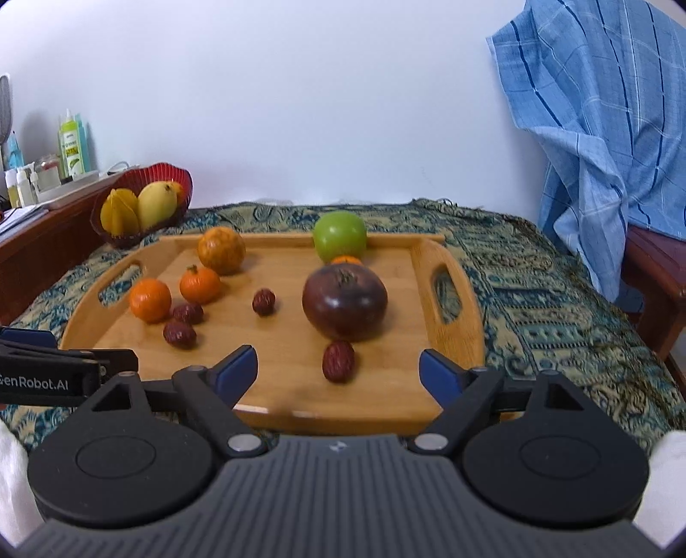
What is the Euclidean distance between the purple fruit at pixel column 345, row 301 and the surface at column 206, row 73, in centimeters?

around 67.0 cm

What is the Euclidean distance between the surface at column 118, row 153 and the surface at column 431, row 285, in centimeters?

around 86.3 cm

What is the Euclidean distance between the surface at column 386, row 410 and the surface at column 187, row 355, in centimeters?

around 16.2 cm

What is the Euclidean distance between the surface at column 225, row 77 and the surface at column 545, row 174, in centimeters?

around 76.9 cm

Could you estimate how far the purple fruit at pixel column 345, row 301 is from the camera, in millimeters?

around 226 mm

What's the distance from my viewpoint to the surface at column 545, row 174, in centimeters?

around 61.9 cm

